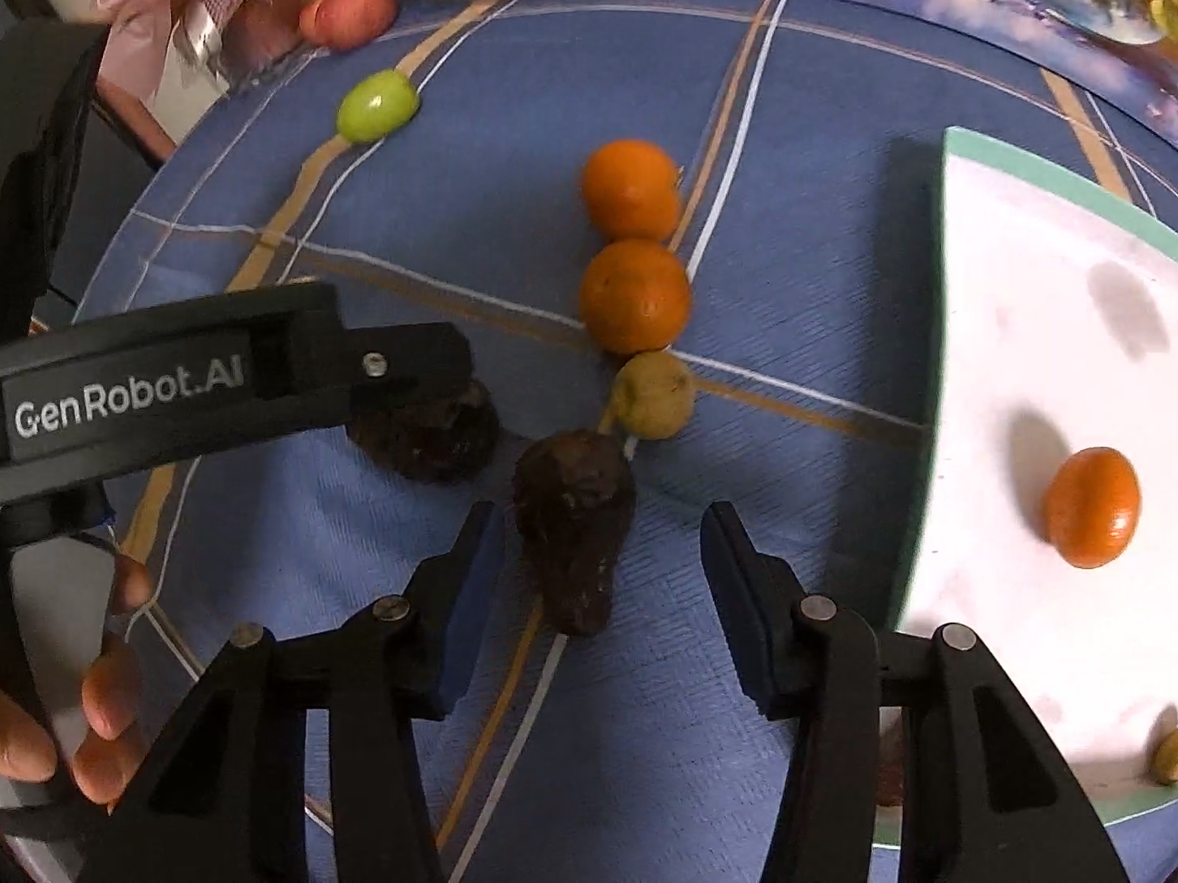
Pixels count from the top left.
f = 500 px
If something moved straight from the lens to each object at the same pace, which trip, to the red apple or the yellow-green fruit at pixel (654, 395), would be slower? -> the red apple
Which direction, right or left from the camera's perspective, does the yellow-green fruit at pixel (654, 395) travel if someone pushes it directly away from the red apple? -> right
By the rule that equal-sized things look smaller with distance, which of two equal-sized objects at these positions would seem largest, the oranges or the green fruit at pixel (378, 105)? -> the oranges
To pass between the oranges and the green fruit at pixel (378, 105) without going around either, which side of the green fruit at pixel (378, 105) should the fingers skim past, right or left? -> right
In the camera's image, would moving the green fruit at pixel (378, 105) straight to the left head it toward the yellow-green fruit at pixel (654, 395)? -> no
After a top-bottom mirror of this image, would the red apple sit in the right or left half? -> left
